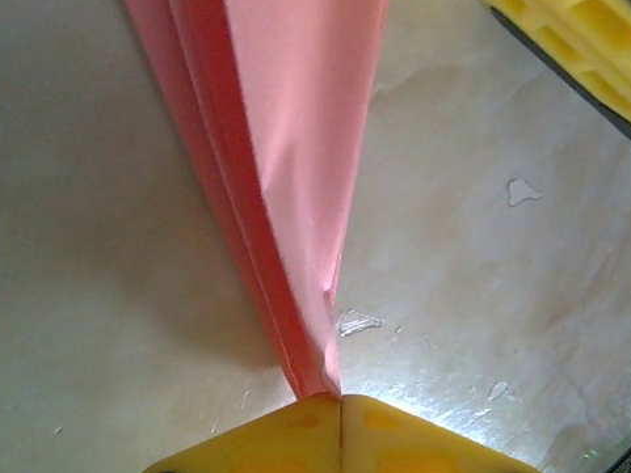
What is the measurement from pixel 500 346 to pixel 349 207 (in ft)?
0.285

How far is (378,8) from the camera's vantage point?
0.073 m

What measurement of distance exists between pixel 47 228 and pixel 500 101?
0.278ft

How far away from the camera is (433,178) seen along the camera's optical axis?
100mm

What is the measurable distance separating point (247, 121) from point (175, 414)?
5.1cm

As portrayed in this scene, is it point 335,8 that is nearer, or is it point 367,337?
point 335,8

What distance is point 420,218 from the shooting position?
10.3 centimetres

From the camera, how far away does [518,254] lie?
0.440 ft

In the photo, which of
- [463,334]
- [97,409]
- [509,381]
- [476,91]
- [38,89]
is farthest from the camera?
[509,381]

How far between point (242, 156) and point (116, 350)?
33 millimetres

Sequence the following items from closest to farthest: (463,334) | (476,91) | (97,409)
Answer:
1. (97,409)
2. (476,91)
3. (463,334)

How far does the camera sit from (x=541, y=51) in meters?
0.085

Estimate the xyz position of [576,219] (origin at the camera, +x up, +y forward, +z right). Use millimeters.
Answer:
(5, 147, 76)

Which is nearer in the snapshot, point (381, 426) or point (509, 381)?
point (381, 426)

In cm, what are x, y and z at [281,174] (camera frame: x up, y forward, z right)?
(0.9, 7.2, -0.5)

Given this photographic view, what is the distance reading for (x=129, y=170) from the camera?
2.56 inches

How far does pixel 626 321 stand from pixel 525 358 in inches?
3.36

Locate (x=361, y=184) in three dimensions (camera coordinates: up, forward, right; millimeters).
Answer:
(9, 90, 8)

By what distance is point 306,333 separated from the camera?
0.089 meters

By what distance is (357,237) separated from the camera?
0.310 feet

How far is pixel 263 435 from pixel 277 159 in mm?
39

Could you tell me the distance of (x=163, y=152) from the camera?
0.218 ft
